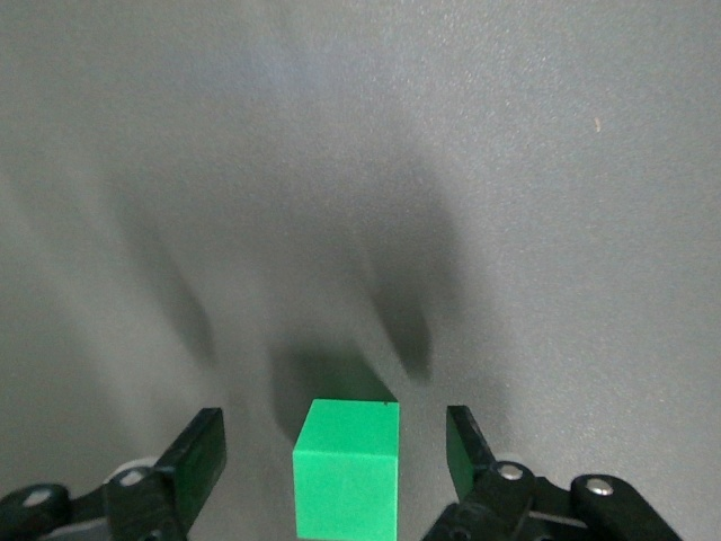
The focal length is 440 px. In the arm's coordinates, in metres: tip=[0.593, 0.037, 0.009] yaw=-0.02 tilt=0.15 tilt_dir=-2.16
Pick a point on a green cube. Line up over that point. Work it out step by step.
Green cube: pixel (347, 469)
Going straight down, the gripper lands at: (336, 440)
Gap right in the image ≈ 0.007 m
Gap up in the image ≈ 0.004 m
Image right, in the arm's axes = (cos(yaw), sin(yaw)) = (cos(-0.02), sin(-0.02)) = (1.000, -0.020)
Image up, in the arm's axes = (-sin(yaw), cos(yaw)) = (0.020, 1.000)
Move = gap right × image right + gap up × image up = 0.007 × (1.000, -0.020) + 0.004 × (0.020, 1.000) = (0.007, 0.004) m
Goal = tip + move = (0.593, 0.037) + (0.007, 0.004) = (0.600, 0.041) m
Length of the move = √(0.007² + 0.004²) = 0.008 m
Already lined up (within 0.02 m)? 0.008 < 0.02, so yes
